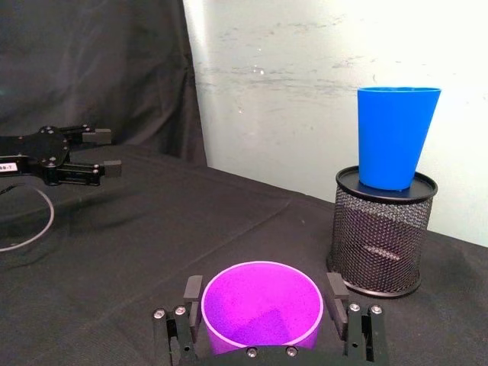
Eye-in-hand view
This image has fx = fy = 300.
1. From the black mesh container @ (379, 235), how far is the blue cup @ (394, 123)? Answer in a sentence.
The actual distance between the black mesh container @ (379, 235) and the blue cup @ (394, 123) is close to 91 mm.
